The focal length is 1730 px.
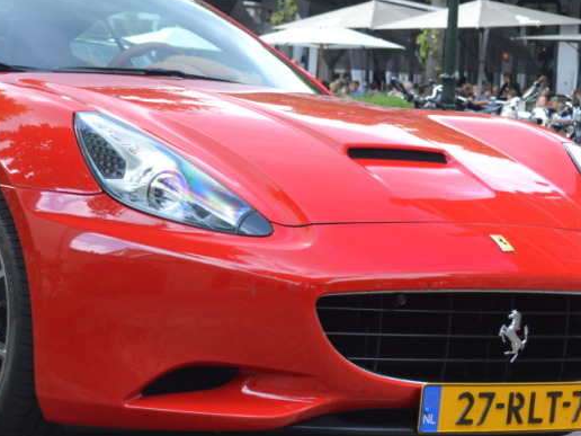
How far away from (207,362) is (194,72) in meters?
1.64

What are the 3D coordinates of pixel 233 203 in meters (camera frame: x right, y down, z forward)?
(-0.14, -0.04, 4.25)

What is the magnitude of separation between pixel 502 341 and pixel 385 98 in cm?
1882

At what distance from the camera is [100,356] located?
427 cm

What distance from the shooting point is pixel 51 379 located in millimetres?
4346

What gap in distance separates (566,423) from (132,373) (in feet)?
3.80

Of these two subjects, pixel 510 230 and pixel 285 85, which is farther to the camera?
pixel 285 85

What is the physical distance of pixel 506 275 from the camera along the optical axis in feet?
14.1

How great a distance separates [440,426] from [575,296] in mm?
522

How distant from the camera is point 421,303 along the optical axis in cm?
428

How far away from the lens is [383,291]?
416 centimetres

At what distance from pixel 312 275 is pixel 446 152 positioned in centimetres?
87

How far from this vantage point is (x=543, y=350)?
4.50 meters

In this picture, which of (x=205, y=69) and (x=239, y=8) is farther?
(x=239, y=8)

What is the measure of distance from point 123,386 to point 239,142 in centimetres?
72

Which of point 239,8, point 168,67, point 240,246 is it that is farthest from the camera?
point 239,8

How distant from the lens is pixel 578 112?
1161 inches

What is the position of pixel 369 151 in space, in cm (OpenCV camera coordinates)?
(21, -18, 467)

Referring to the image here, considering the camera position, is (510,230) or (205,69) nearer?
(510,230)

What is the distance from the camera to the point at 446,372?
4.36 m

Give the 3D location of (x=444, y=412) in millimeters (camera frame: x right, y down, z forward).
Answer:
(380, 483, 4310)

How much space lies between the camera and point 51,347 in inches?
170

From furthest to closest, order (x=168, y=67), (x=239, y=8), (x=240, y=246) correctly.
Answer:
(x=239, y=8) → (x=168, y=67) → (x=240, y=246)
